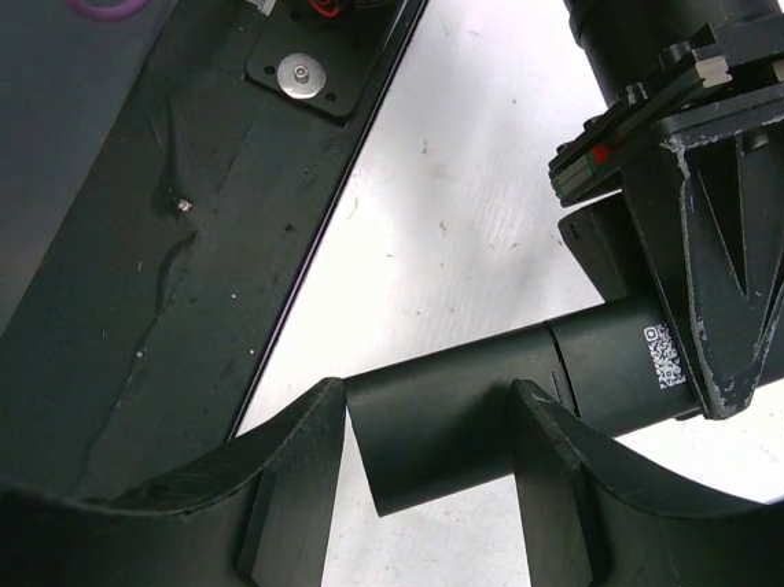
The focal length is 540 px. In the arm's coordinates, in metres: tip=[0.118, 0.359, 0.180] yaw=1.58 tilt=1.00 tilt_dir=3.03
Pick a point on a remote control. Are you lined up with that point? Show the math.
Remote control: at (452, 424)
Where the gripper would land if it went straight down: (425, 395)
Offset right in the image: about 0.008 m
Offset up in the image: about -0.008 m
Image right, in the arm's axes = (cos(yaw), sin(yaw)) = (cos(1.58), sin(1.58)) = (-0.009, 1.000)
Image up, in the arm's axes = (-sin(yaw), cos(yaw)) = (-1.000, -0.009)
Move = offset right * image right + offset up * image up = 0.008 * (-0.009, 1.000) + (-0.008) * (-1.000, -0.009) = (0.008, 0.008) m
New position = tip + move = (0.118, 0.359) + (0.008, 0.008) = (0.126, 0.367) m
Length of the move = sqrt(0.008^2 + 0.008^2) = 0.011 m
Lined up (within 0.02 m)? 0.011 < 0.02, so yes
